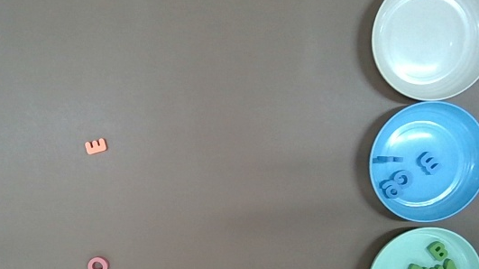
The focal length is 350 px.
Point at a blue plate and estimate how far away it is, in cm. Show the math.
Position in the image: (424, 159)
Opposite edges: (424, 102), (424, 221)
Apparent span = 221 − 102 = 119 px
Physical span ≈ 19.6 cm
Distance = focal length × physical span ÷ apparent span = 350 × 19.6 ÷ 119 = 57.6 cm
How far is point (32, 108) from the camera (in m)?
0.568
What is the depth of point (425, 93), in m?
0.566
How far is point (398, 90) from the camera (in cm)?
55.8
